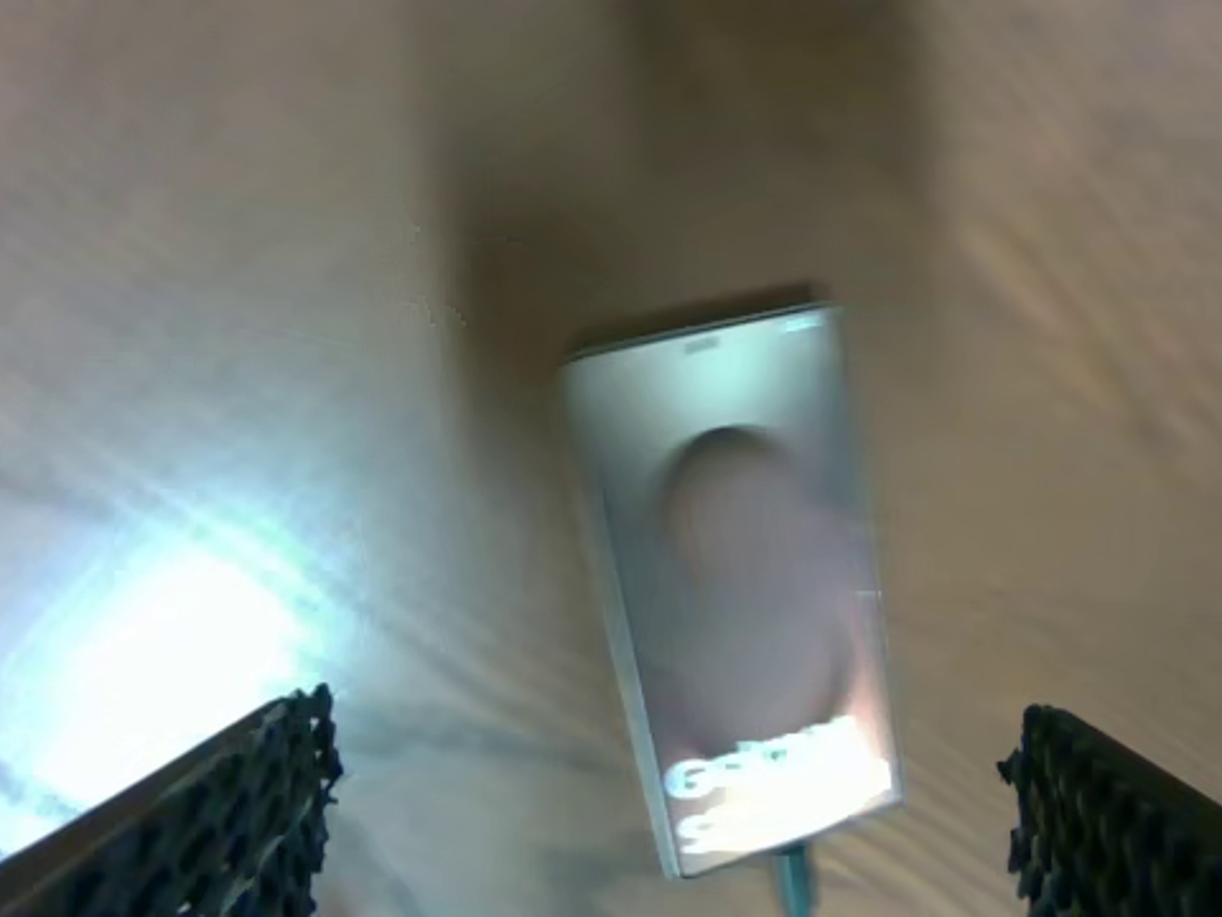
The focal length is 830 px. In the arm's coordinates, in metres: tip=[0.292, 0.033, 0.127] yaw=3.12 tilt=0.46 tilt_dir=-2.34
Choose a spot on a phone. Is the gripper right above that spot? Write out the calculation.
Phone: at (711, 398)
Going straight down, the gripper lands at: (524, 522)
Offset right in the image ≈ 0.050 m
Offset up in the image ≈ 0.034 m
Image right, in the arm's axes = (cos(yaw), sin(yaw)) = (cos(3.12), sin(3.12)) = (-1.000, 0.022)
Image up, in the arm's axes = (-sin(yaw), cos(yaw)) = (-0.022, -1.000)
Move = offset right × image right + offset up × image up = 0.050 × (-1.000, 0.022) + 0.034 × (-0.022, -1.000) = (-0.051, -0.033) m
Target = tip + move = (0.292, 0.033) + (-0.051, -0.033) = (0.241, 0.000) m
Distance to move = √((-0.051)² + (-0.033)²) = 0.061 m
Lined up (within 0.02 m)? 0.061 ≥ 0.02, so no
